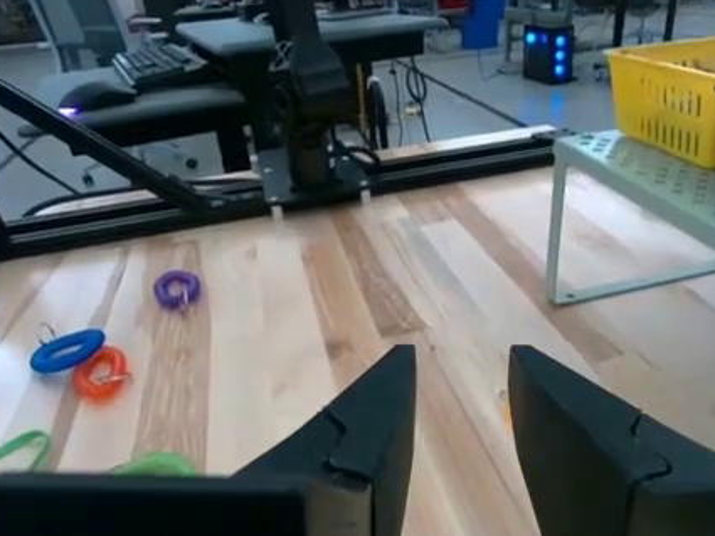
**nearer the camera? the surface at (547, 346) or the surface at (658, 407)
Reply in plain English.**
Between the surface at (547, 346) and the surface at (658, 407), the one that comes first in depth is the surface at (658, 407).

**Based on this photo, what's the distance between the surface at (547, 346) and the surface at (614, 59)? Reply in plain English.**
The real-world distance between the surface at (547, 346) and the surface at (614, 59) is approximately 20.6 centimetres.

**I'm checking: the surface at (675, 279) further than 35 centimetres from the camera? Yes or no?**
yes

**What distance is the surface at (455, 488) from the camera at? Reply in plain English.**
Relative to the camera, the surface at (455, 488) sits at a depth of 30.1 centimetres.

**Quick one: the surface at (695, 74) or the surface at (614, 59), which is farther out from the camera? Reply in plain English.**
Of the pair the surface at (614, 59) and the surface at (695, 74), the one farther out is the surface at (614, 59).

**Depth reading at the surface at (702, 407)? Reply in plain English.**
The surface at (702, 407) lies at roughly 32.5 centimetres from the camera.

**Distance from the surface at (695, 74) to the surface at (675, 279)? Reply in plain English.**
The 3D distance between the surface at (675, 279) and the surface at (695, 74) comes to 22.2 centimetres.

